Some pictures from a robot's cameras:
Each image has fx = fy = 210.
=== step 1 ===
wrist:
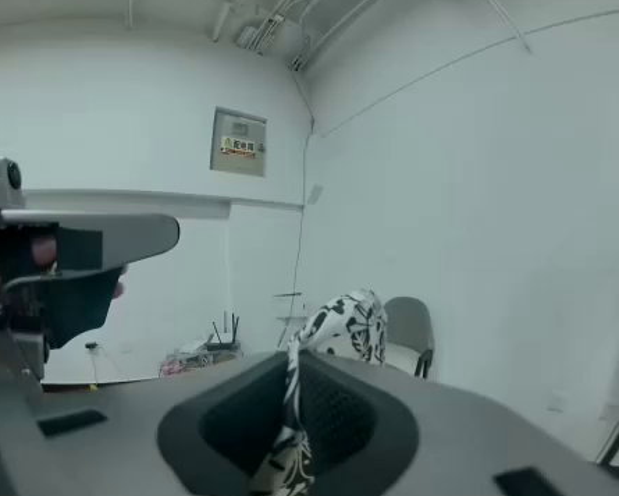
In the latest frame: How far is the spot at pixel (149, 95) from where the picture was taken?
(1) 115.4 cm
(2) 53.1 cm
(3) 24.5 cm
(1)
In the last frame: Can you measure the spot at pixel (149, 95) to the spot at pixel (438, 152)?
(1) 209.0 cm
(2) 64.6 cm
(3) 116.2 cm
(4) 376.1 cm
(1)
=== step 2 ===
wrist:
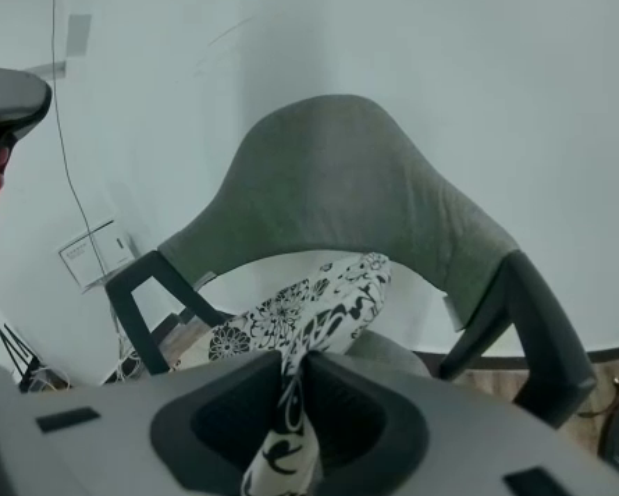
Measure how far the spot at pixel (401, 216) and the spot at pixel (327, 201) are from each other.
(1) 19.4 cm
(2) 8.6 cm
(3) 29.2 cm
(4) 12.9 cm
(4)
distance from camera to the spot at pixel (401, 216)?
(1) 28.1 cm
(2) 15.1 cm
(1)
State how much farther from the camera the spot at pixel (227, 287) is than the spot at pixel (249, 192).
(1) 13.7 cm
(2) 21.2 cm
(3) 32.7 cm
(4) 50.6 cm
(3)
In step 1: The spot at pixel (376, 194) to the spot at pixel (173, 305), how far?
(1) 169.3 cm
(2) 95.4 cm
(1)
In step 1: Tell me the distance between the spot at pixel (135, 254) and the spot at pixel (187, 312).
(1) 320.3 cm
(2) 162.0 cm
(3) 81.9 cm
(2)
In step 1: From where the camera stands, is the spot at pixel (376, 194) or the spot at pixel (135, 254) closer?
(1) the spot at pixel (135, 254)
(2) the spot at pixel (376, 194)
(1)
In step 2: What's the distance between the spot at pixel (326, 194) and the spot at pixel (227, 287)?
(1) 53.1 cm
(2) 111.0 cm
(1)
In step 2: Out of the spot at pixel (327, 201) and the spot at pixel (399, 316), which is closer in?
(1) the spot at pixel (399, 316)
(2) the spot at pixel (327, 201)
(2)
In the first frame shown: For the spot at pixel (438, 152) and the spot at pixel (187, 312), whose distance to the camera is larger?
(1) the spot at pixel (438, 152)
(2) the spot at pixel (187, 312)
(2)
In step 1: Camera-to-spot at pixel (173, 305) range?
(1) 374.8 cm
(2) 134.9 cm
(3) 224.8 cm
(2)
